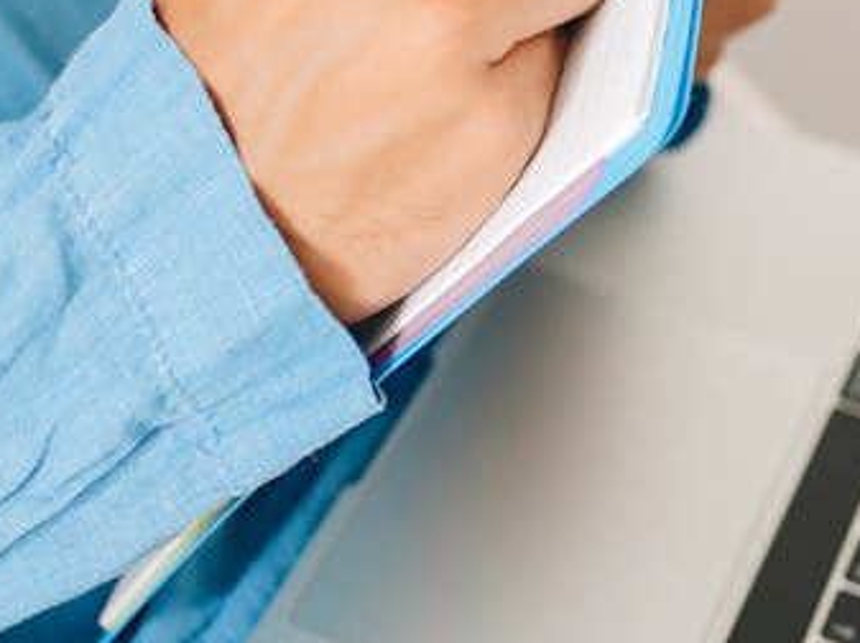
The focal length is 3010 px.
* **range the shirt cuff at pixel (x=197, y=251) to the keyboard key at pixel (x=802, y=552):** 204 mm
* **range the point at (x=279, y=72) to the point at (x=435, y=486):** 176 mm
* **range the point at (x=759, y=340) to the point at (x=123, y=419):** 231 mm
